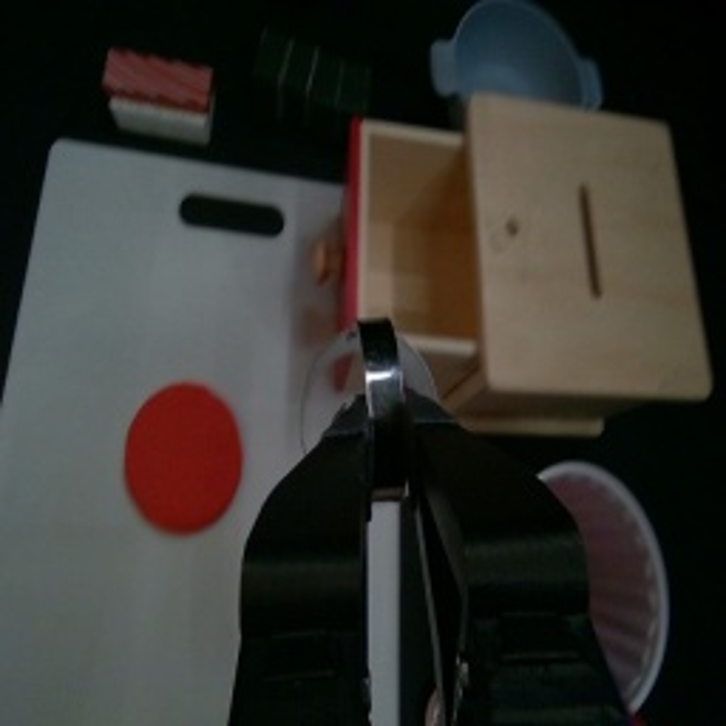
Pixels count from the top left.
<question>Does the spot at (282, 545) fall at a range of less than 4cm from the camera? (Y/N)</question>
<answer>N</answer>
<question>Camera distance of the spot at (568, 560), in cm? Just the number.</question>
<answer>7.1</answer>
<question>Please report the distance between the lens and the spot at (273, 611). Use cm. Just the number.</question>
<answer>7.1</answer>
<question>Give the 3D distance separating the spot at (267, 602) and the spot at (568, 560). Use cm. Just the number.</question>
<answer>4.9</answer>
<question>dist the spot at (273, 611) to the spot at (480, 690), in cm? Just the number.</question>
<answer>3.4</answer>
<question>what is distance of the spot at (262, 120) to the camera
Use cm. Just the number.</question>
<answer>34.8</answer>
